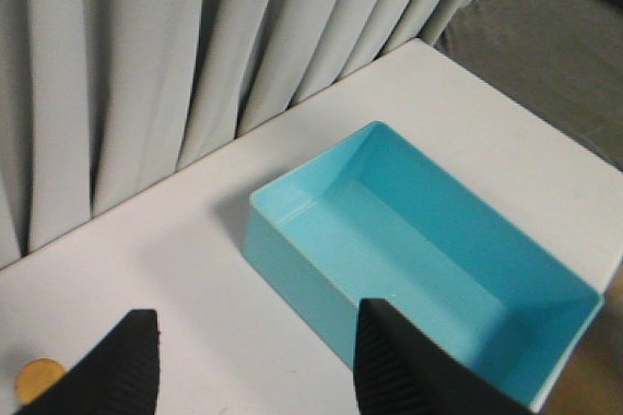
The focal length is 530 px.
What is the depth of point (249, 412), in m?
0.519
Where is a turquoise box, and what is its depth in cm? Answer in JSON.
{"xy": [368, 221], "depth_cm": 69.7}
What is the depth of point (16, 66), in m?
0.378
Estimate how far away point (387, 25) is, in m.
0.856
